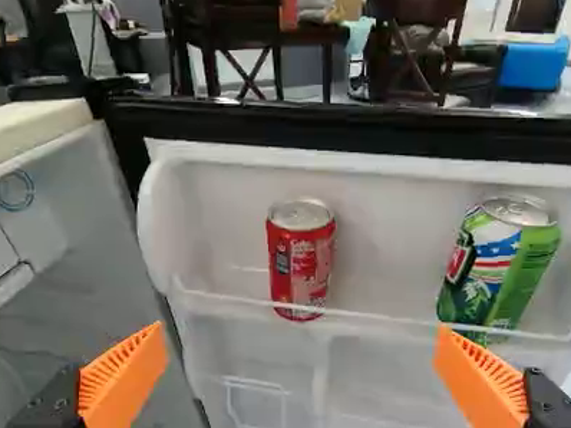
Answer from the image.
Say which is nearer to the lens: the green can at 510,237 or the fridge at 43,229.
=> I'd say the green can.
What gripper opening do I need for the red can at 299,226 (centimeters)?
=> Roughly 5 centimeters.
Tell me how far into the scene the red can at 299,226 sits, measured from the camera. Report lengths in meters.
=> Depth: 0.26 meters.
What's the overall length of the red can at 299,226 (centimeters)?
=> It's 9 centimeters long.
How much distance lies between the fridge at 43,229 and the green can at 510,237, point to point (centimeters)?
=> That's roughly 43 centimeters.
